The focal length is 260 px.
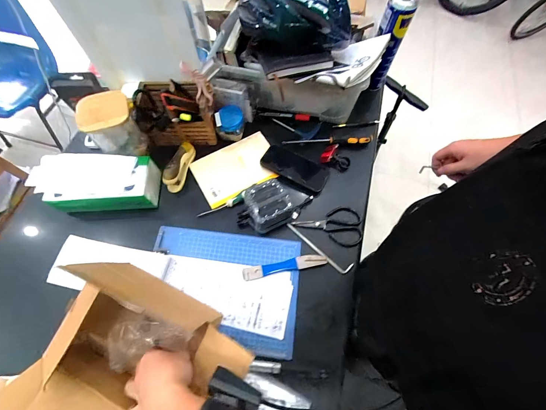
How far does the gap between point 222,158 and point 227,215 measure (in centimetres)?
16.4

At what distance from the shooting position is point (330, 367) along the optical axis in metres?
0.468

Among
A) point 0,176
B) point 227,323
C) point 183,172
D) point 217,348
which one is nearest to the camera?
point 217,348

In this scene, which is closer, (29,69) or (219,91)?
(219,91)

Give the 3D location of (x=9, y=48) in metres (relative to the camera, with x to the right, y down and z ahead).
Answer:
(-1.508, -0.894, 1.482)

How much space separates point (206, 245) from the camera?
56.7cm

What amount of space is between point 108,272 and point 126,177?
0.225 meters

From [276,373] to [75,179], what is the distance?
1.841 feet

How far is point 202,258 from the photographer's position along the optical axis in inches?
21.88

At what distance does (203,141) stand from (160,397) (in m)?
0.537

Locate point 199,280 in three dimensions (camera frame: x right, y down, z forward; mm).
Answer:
(-153, 155, 537)

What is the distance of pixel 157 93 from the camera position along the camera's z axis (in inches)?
24.05

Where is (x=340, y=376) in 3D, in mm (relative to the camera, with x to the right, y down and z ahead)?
(118, 301, 460)

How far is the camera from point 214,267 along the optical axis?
548 millimetres

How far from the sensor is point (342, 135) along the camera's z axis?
680 mm

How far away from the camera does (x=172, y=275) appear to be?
0.536m

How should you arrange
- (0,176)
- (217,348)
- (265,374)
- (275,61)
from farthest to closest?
(0,176) → (275,61) → (265,374) → (217,348)

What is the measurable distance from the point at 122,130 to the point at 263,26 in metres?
0.379

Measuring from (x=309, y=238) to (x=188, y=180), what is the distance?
32.8 cm

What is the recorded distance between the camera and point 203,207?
60.7 cm

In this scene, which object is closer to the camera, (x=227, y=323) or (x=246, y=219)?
(x=227, y=323)

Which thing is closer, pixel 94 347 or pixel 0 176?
pixel 94 347

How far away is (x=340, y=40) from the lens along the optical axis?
60.2 cm
